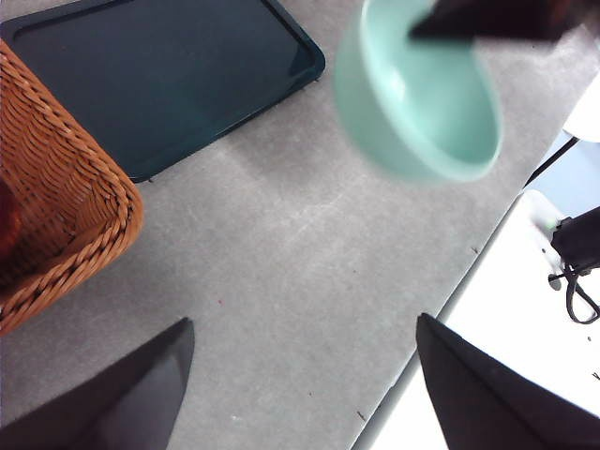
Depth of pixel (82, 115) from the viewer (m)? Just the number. 0.329
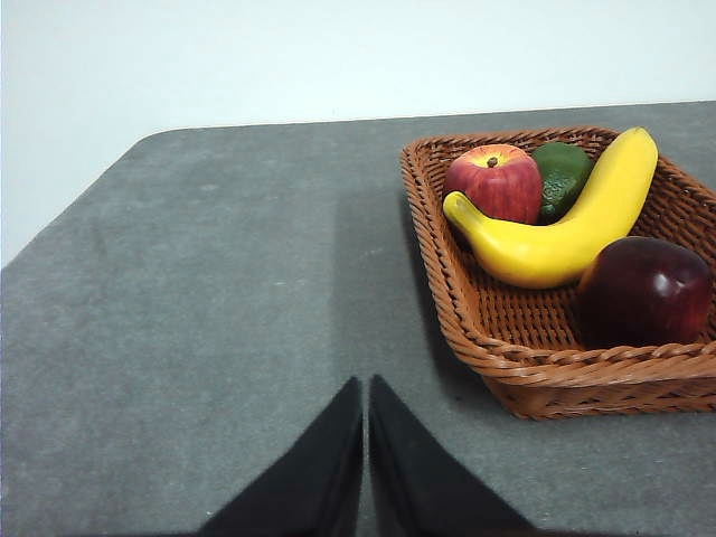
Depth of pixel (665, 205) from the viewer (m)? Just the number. 0.358
